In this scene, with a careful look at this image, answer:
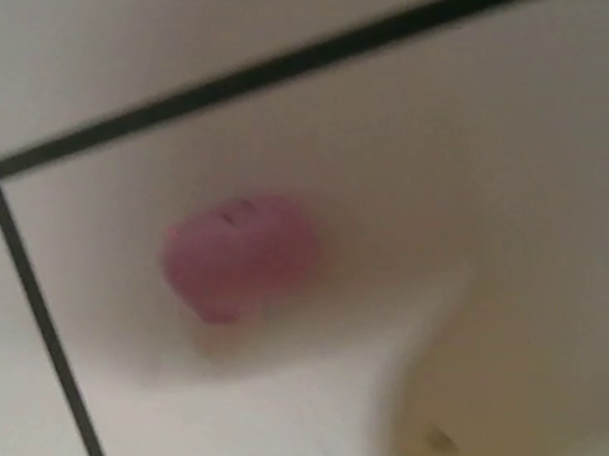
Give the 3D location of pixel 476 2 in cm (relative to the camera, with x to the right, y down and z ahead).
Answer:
(2.1, -2.7, 8.3)

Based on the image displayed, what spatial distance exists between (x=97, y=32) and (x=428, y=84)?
0.05m

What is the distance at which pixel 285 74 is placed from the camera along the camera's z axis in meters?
0.09

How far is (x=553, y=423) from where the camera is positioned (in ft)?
0.30

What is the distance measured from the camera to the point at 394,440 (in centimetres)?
9.9

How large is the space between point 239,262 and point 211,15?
3.5 centimetres

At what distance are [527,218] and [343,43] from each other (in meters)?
0.03

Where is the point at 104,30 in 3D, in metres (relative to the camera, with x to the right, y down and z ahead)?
(-0.030, -0.029, 0.096)

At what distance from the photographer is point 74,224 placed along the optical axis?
10.5 cm

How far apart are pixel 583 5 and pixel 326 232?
0.137ft

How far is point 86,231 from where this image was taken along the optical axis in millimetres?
105

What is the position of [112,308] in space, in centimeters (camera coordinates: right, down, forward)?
(-3.2, 1.4, 10.7)

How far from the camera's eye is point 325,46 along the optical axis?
89 millimetres

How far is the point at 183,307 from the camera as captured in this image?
0.338 feet

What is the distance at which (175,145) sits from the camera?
97mm

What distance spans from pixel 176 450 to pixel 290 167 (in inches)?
2.14

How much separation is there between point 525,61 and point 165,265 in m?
0.06

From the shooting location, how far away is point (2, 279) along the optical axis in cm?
11.2
